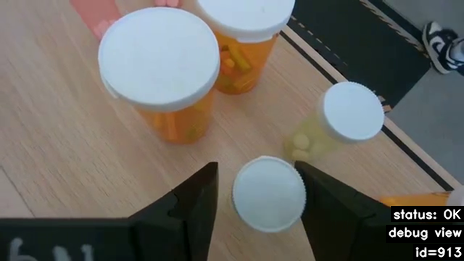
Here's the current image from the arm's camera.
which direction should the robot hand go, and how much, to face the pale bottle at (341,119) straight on Right by 3.2 centimeters, then up by 2.7 centimeters.
